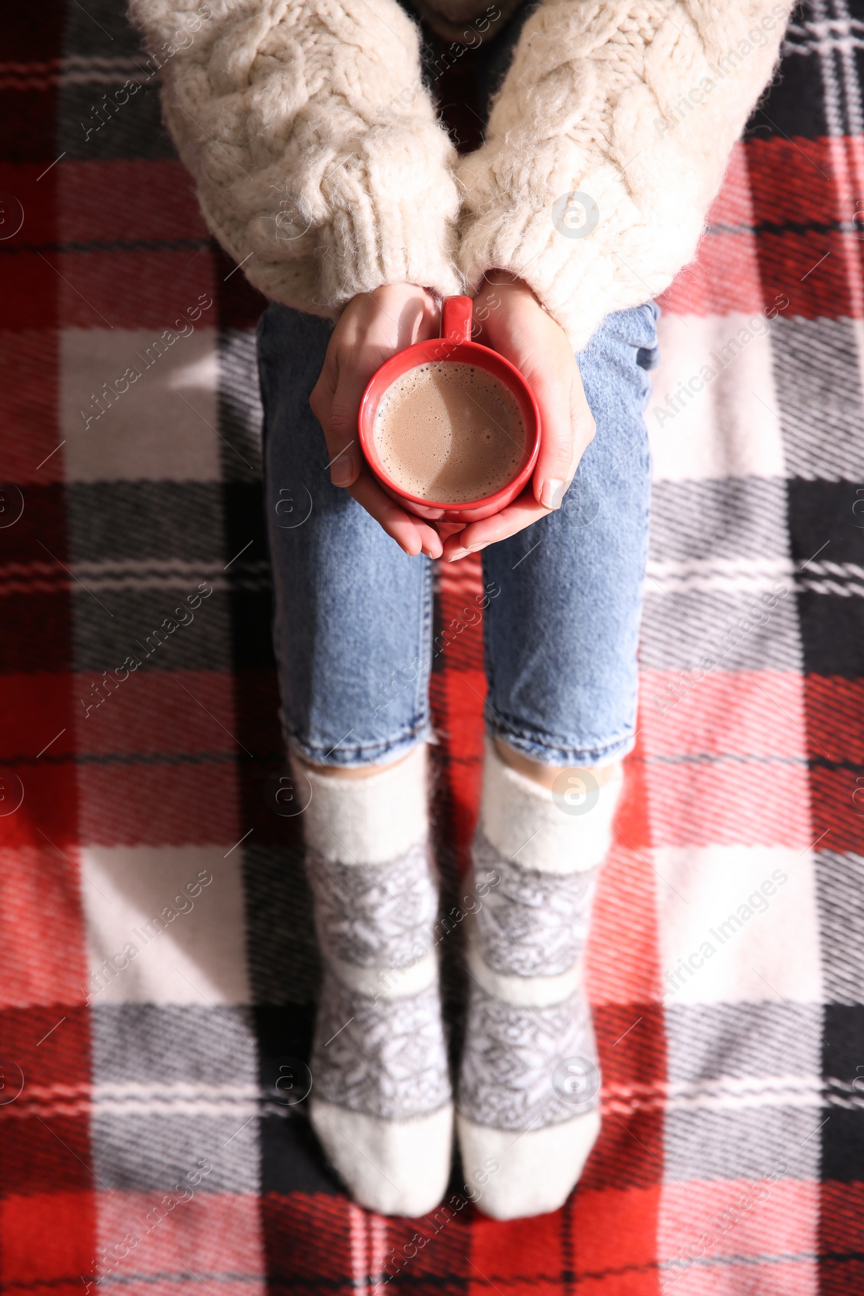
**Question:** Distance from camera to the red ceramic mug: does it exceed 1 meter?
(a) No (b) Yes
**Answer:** (a) No

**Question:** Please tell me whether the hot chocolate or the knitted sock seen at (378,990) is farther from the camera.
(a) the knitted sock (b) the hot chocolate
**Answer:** (a) the knitted sock

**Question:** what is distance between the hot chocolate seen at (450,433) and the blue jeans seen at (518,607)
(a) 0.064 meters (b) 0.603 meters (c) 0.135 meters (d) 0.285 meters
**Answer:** (c) 0.135 meters

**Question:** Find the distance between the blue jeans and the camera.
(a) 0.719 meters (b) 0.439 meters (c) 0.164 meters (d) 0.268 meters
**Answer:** (a) 0.719 meters

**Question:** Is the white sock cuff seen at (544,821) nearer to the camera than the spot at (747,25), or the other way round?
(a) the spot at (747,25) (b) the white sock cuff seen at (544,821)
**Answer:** (a) the spot at (747,25)

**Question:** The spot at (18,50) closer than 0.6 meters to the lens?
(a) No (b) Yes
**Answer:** (a) No

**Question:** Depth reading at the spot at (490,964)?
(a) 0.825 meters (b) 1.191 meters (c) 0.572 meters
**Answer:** (a) 0.825 meters

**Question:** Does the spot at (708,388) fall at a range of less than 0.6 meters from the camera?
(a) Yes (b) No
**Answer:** (b) No

